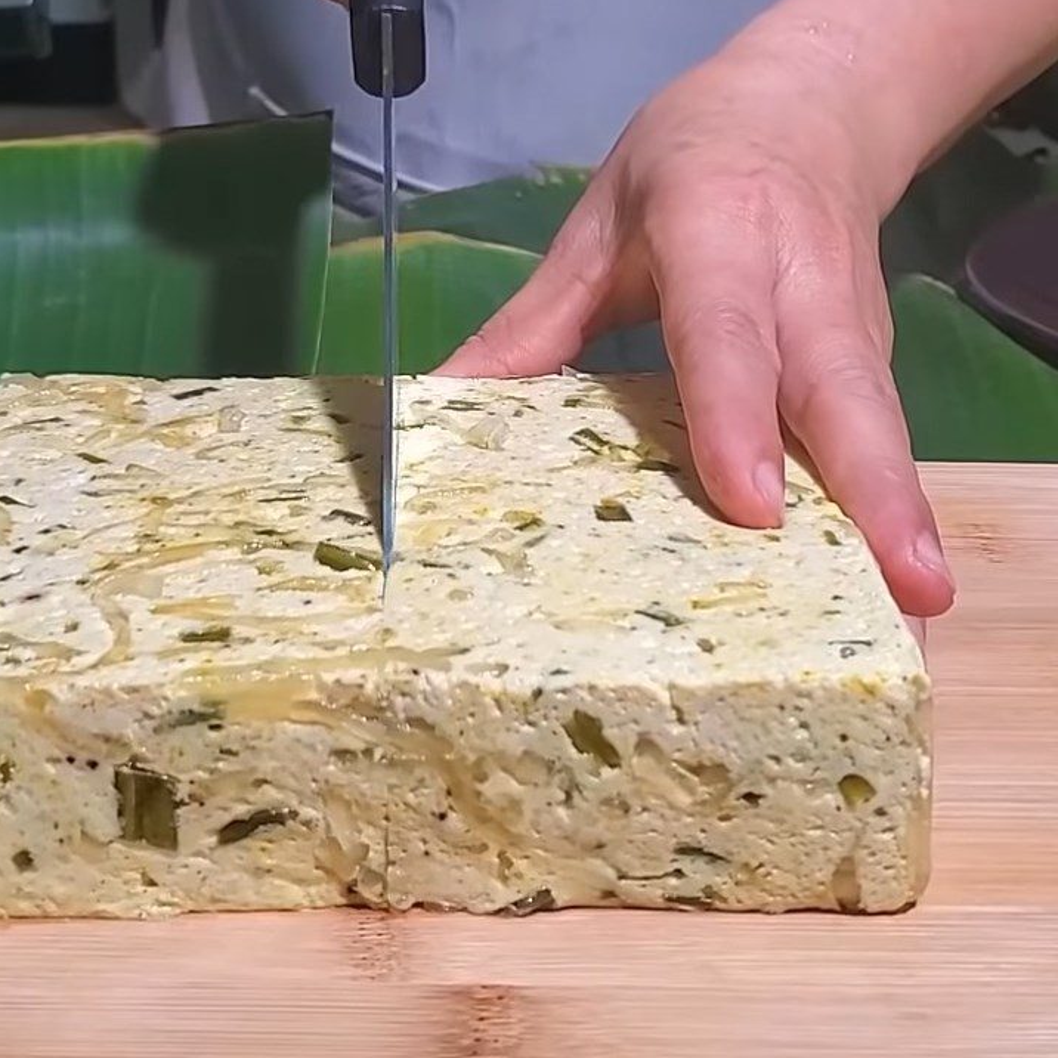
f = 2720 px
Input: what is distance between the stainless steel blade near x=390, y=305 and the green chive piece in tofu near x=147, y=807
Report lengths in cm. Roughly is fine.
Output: 12 cm
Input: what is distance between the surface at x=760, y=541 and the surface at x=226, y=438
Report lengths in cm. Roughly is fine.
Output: 14 cm
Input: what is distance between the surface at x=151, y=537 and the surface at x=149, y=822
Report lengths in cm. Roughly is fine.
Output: 7 cm
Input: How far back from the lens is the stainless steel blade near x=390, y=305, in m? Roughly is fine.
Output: 0.60 m
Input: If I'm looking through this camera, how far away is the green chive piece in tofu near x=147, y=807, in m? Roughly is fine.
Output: 0.56 m
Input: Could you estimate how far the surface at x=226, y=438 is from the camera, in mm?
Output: 652 mm
